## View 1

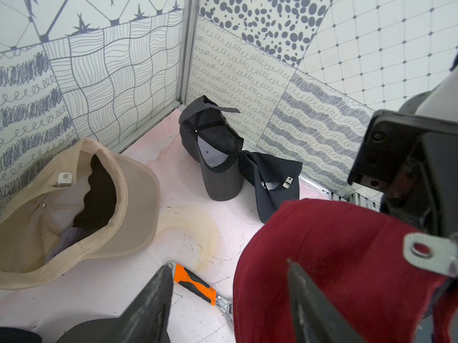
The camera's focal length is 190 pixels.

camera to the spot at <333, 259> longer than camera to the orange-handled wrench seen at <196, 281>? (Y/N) N
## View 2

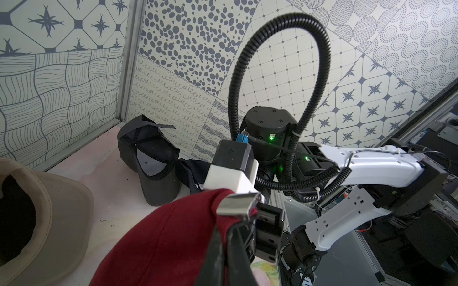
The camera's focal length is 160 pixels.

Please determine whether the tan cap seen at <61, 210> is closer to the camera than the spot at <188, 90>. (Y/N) Y
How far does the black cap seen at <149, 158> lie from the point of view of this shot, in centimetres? 58.1
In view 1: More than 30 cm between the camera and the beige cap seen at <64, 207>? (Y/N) Y
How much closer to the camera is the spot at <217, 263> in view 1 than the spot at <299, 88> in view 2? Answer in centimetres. 14.0
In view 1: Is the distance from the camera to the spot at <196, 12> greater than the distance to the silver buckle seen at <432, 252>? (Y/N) Y
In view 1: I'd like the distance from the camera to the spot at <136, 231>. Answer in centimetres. 39.7
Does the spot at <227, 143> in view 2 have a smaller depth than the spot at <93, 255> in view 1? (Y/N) Y
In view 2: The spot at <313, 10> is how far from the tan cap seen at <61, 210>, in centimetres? 77.5
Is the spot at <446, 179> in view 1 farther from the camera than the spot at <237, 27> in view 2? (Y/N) N
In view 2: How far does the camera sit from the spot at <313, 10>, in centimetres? 46.4
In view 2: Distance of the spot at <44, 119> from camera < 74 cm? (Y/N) Y
